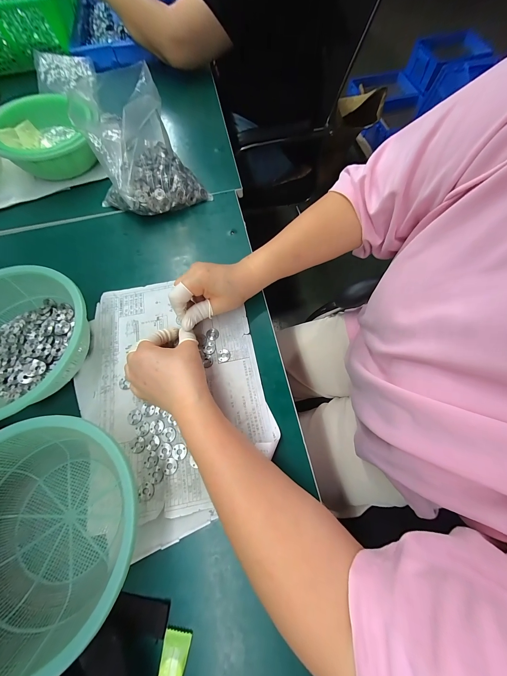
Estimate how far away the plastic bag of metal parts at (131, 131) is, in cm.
38.0
